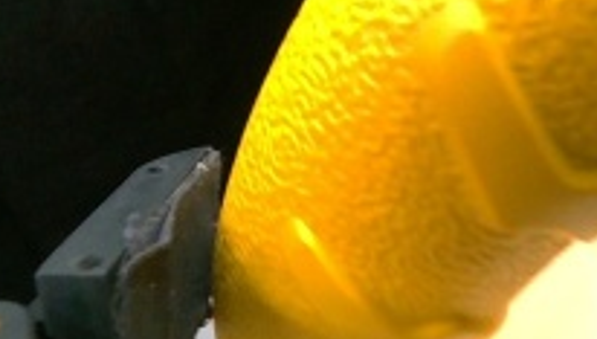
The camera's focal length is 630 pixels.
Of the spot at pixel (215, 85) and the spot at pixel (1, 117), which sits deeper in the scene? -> the spot at pixel (215, 85)
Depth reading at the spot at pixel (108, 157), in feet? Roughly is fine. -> approximately 4 ft
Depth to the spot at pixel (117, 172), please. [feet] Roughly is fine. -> approximately 4 ft
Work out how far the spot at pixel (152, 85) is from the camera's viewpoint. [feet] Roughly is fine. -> approximately 4 ft
